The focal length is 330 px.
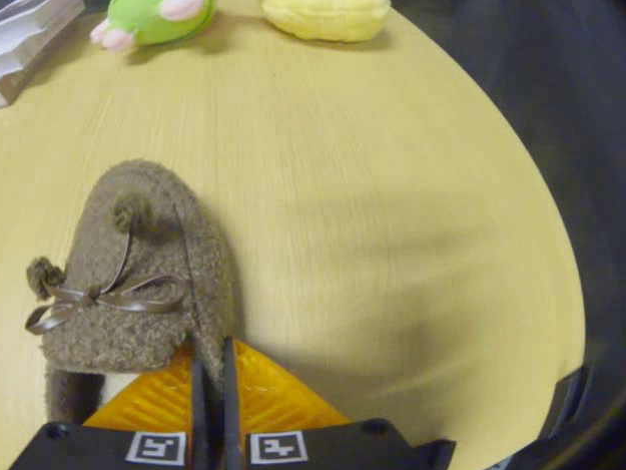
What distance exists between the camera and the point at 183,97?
26.9 cm

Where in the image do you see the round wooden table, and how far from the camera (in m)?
[372, 177], 0.243 m

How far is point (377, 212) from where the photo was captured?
9.05 inches

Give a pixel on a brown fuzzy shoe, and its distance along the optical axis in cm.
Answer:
(141, 268), 12.8 cm

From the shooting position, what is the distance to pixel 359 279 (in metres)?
0.207

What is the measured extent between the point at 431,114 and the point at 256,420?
30.8 centimetres

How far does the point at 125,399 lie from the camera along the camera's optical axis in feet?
0.280

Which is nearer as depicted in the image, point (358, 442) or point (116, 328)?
point (358, 442)

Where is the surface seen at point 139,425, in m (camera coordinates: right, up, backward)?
(-0.047, -0.068, -0.074)

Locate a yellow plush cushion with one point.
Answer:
(325, 2)

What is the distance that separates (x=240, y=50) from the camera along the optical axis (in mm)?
314

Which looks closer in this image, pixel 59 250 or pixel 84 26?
pixel 59 250

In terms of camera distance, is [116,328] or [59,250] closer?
[116,328]

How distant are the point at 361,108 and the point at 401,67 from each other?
11.1 centimetres

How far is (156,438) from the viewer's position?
2.50 inches

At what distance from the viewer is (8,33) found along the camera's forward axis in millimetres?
190

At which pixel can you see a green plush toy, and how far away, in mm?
(161, 5), 235 mm

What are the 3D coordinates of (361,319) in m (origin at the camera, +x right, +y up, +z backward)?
(0.032, -0.058, -0.196)

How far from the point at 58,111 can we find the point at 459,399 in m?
0.470

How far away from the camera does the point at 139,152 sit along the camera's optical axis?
0.234 m

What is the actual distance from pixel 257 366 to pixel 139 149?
21.8 cm
